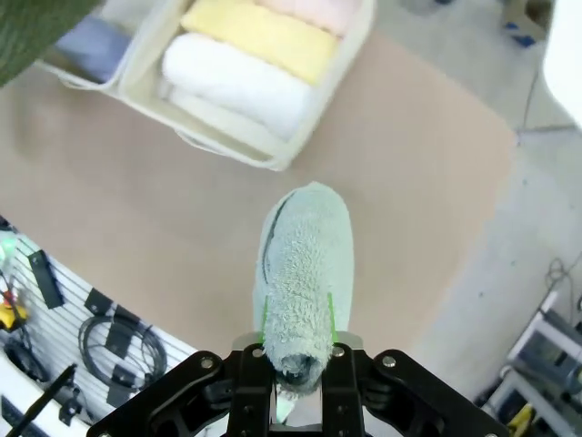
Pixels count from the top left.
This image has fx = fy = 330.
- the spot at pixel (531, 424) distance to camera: 1476 mm
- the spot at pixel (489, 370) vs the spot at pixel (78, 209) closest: the spot at pixel (78, 209)
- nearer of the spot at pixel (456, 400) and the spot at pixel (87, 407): the spot at pixel (456, 400)
